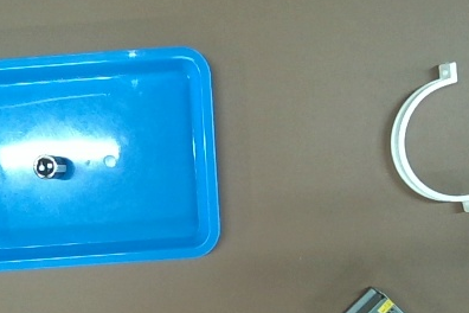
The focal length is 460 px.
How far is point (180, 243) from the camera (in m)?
0.608
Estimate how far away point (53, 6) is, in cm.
58.5
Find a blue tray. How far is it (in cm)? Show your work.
Location: (83, 157)
Endpoints: (75, 55), (89, 263)
Size in the image = √((89 − 75)² + (263 − 55)²) = 208 px
Physical size ≈ 26.3 cm
Distance from the camera = focal length × physical size / size in the image = 460 × 26.3 / 208 = 58.2 cm
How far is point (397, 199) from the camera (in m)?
0.624
